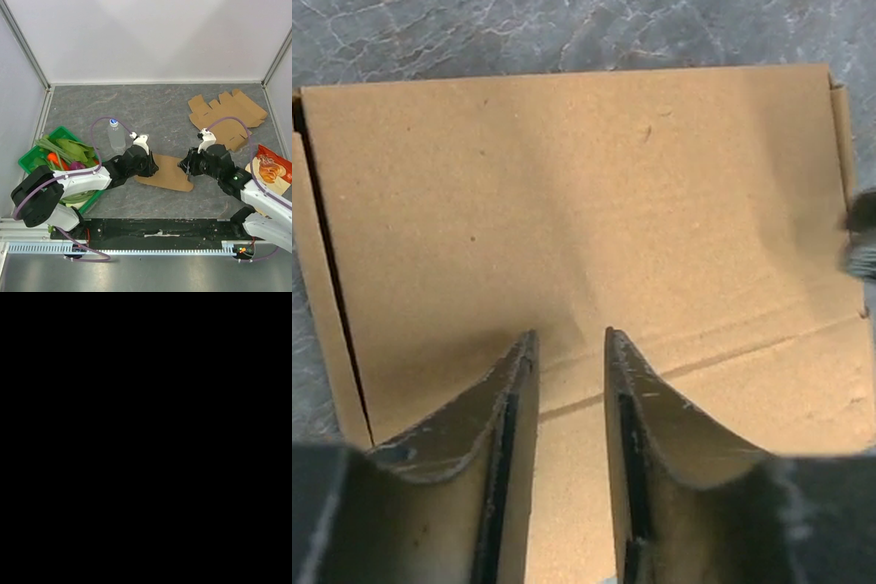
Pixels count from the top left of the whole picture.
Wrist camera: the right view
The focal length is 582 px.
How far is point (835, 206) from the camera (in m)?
0.204
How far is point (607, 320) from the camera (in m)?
0.164
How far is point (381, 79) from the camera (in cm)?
18.2
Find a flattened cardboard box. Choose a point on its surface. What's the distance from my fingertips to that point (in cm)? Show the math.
Where the fingertips would meet: pixel (568, 347), depth ≈ 14.9 cm
Flattened cardboard box: pixel (584, 198), depth ≈ 16.0 cm
Ahead = object depth - fingertip depth = 16.0 - 14.9 = 1.1 cm
Right of the fingertips ≈ 0.4 cm
Down from the fingertips ≈ -4.0 cm
Straight-line distance = √(ahead² + right² + down²) = √(1.1² + 0.4² + (-4.0)²) = 4.2 cm
